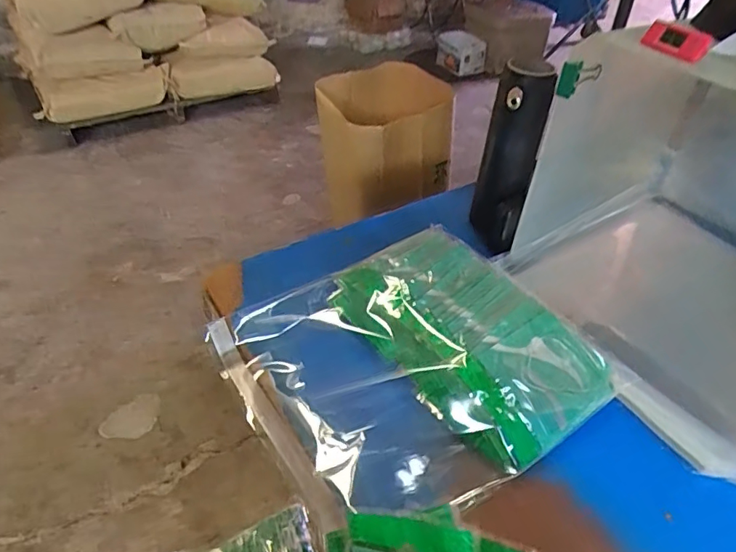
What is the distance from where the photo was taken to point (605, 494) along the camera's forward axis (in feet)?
1.373

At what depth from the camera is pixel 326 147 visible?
45.99 inches

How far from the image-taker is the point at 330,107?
1079 mm

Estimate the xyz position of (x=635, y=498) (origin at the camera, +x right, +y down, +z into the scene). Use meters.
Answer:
(0.222, 0.185, 0.419)

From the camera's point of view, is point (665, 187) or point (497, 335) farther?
point (665, 187)

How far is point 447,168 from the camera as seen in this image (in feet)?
3.766

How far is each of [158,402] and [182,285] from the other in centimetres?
43.7

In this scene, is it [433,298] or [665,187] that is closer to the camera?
[433,298]

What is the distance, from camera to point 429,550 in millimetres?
345

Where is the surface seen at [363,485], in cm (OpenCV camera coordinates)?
(-0.4, 17.3, 41.9)

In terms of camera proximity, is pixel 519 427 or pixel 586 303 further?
pixel 586 303

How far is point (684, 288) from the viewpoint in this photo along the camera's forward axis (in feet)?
2.055

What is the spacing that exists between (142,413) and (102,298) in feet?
1.718

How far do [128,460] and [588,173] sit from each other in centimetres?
121.6

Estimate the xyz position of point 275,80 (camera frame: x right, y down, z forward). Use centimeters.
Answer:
(-41.2, -87.4, 225.8)

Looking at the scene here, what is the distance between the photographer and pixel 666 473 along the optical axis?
437 millimetres

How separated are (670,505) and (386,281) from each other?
1.016ft

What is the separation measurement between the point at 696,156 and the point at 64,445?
1460mm

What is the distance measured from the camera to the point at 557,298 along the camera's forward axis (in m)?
0.593

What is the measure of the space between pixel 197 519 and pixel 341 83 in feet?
3.301

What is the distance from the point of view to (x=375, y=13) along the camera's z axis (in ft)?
7.319

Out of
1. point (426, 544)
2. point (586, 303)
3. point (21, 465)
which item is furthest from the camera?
point (21, 465)

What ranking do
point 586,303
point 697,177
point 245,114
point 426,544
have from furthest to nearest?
point 245,114 → point 697,177 → point 586,303 → point 426,544
